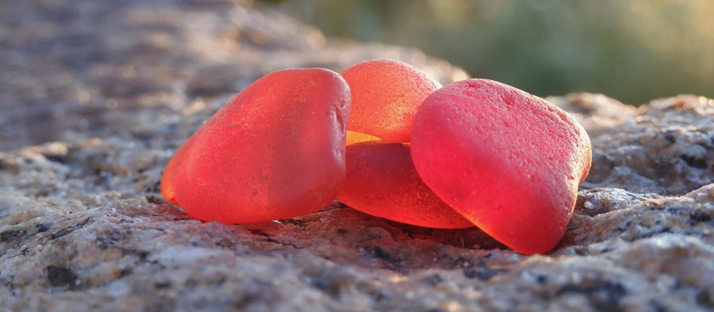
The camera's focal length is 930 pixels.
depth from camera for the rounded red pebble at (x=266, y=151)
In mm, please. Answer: 96mm
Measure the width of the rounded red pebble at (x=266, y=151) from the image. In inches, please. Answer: 0.6in
